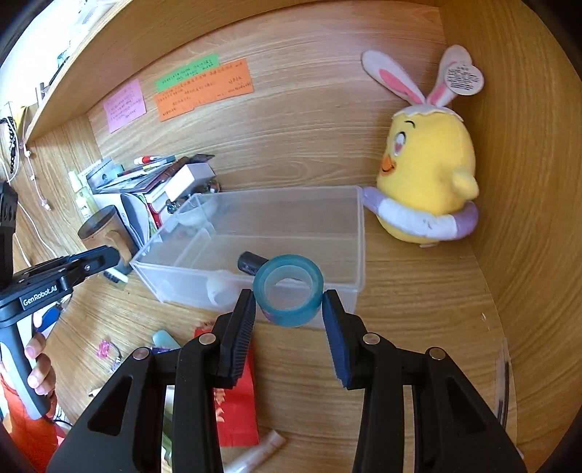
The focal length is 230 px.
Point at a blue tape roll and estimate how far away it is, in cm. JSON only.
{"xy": [286, 266], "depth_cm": 13.0}
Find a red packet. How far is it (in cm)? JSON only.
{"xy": [235, 406], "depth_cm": 13.7}
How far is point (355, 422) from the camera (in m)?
0.13
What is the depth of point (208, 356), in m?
0.07
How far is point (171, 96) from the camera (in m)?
0.32
